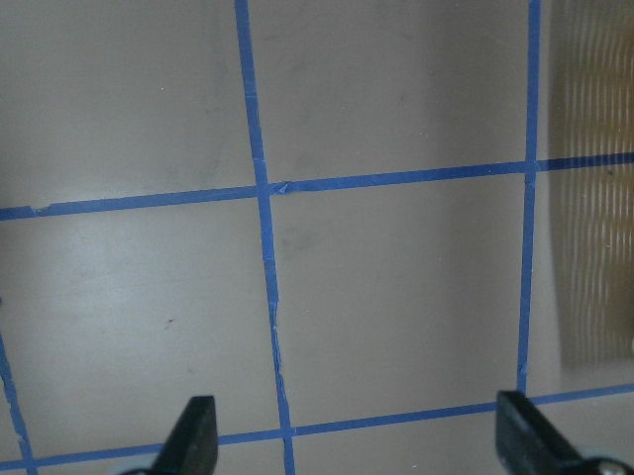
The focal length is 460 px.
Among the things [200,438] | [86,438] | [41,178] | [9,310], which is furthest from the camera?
[86,438]

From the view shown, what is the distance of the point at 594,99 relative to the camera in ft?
1.300

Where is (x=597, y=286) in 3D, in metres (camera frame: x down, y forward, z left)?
(0.050, 0.441, -0.265)

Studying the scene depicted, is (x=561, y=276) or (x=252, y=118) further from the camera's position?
(x=561, y=276)

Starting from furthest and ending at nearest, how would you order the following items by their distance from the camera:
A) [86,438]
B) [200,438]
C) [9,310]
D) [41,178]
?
[86,438]
[9,310]
[41,178]
[200,438]

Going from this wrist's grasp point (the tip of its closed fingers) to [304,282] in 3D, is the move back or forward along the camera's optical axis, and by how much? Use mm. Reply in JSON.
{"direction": "forward", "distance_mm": 253}

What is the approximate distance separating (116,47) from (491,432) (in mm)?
498

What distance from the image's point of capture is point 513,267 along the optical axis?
16.85 inches

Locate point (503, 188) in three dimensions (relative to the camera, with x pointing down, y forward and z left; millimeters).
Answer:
(-41, 408, -161)

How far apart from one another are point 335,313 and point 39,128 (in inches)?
11.44

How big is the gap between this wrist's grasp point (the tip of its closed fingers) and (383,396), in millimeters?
310

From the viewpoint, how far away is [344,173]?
39.2 centimetres

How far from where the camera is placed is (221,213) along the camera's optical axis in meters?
0.391

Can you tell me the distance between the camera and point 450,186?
0.403 m

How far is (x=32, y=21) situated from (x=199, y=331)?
281mm

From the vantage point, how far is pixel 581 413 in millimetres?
475

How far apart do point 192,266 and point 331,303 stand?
0.420 ft

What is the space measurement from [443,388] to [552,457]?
14.26 inches

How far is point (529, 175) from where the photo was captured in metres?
0.408

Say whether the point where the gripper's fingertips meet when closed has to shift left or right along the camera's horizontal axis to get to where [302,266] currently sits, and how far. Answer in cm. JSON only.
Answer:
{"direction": "left", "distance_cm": 2.9}

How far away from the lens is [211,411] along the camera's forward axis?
137mm

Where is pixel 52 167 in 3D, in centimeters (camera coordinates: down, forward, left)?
(-5.4, 37.0, 21.9)

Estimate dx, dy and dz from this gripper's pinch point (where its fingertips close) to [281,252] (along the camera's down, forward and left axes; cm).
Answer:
(-4.4, 24.5, 4.7)

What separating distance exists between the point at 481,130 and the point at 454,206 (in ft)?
0.227

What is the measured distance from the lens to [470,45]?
376 mm

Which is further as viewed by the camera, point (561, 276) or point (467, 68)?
point (561, 276)

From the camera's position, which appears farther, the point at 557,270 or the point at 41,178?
the point at 557,270
